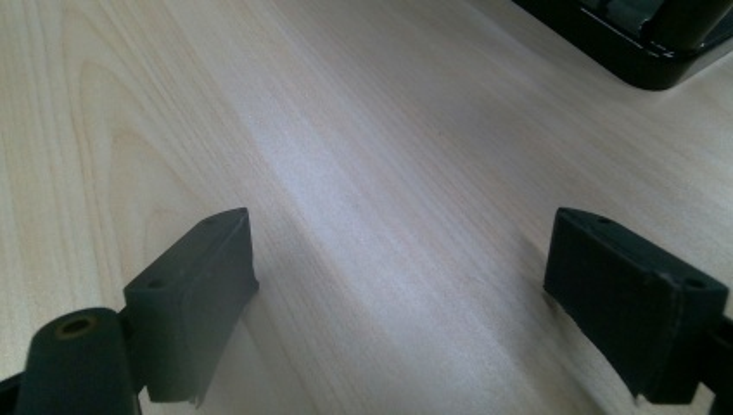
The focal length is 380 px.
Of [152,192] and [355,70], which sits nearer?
[152,192]

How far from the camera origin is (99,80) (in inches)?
5.61

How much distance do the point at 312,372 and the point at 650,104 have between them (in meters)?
0.14

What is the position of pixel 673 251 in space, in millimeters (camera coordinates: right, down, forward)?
(86, 13, 105)

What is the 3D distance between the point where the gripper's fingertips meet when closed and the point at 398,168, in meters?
0.02

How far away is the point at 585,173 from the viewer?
0.386ft

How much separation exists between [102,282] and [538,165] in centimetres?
13.3

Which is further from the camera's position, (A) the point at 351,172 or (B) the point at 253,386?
(A) the point at 351,172

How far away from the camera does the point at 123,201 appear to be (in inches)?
4.57

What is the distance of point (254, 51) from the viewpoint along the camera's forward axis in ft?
0.49

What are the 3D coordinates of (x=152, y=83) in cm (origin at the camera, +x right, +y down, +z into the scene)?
(-8.0, -4.7, 14.1)

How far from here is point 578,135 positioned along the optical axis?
0.12m

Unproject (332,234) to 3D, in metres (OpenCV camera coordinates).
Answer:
(-0.010, 0.008, 0.109)

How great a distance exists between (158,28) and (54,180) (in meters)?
0.08

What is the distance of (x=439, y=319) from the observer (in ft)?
0.32

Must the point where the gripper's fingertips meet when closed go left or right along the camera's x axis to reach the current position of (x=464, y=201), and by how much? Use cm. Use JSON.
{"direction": "right", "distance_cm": 2.1}

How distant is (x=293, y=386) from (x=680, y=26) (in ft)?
0.52

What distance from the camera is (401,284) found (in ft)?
0.33

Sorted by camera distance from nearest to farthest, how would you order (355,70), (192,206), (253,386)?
(253,386), (192,206), (355,70)

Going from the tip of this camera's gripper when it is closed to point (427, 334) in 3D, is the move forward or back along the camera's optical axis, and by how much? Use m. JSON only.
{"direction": "back", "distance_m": 0.017}

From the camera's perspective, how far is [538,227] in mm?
109

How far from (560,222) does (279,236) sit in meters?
0.07

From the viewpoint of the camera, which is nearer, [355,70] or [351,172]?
[351,172]

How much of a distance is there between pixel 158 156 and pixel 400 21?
0.352ft

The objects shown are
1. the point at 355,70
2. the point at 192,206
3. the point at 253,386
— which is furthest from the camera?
the point at 355,70

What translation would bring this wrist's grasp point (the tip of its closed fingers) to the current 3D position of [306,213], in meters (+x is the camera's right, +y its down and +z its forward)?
(-0.026, -0.005, 0.000)

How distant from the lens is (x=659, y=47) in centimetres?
12.5
